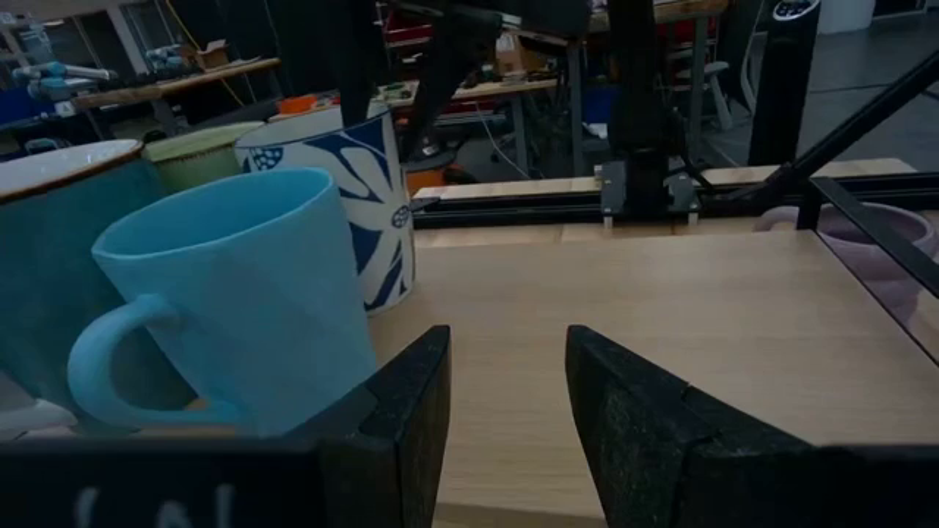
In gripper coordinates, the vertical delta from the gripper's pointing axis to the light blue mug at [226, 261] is 0.6cm up.
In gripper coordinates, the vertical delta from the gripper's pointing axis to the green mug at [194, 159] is 2.4cm up.
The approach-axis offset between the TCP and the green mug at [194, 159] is 15.8cm.
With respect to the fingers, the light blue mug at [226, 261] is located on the left.
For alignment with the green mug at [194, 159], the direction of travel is left.
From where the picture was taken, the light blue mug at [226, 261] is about 15.2cm away.
